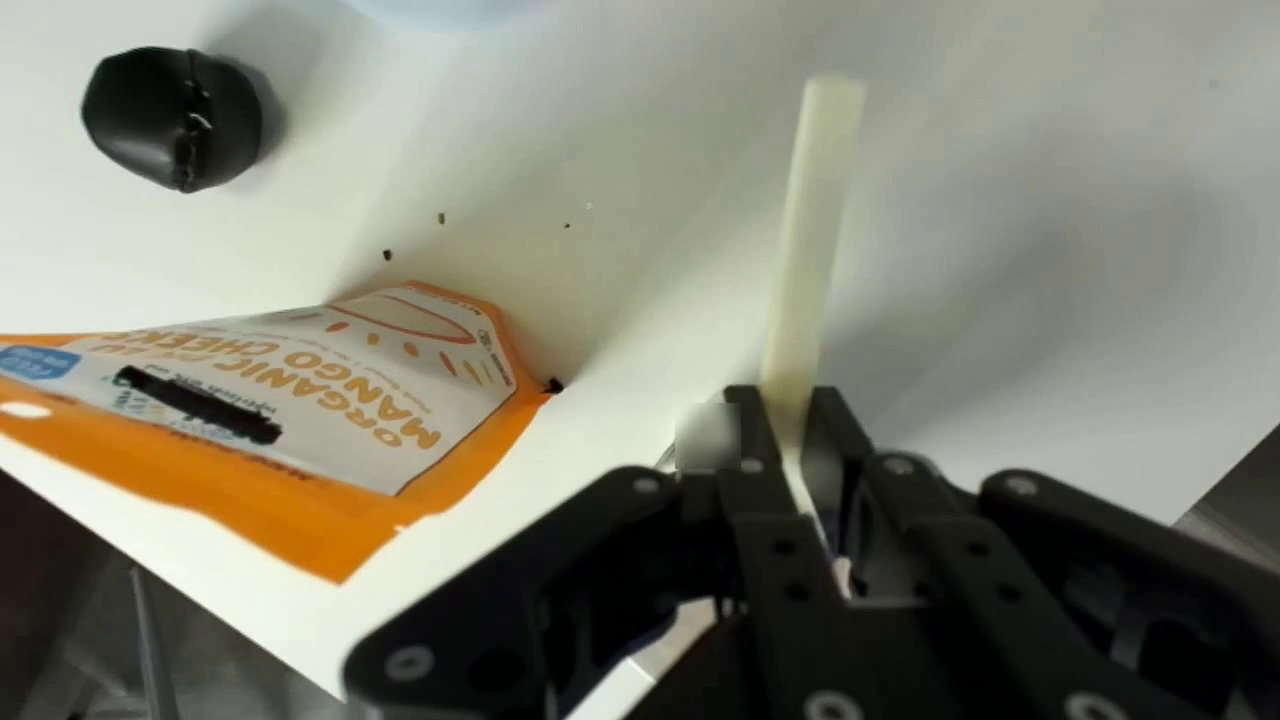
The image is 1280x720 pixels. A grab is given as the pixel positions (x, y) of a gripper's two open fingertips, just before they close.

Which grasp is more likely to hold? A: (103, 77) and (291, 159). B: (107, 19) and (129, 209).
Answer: A

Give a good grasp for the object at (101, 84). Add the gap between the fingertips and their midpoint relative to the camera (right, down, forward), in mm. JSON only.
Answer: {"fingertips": [[187, 23], [206, 216]], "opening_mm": 77, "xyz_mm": [-188, -101, 308]}

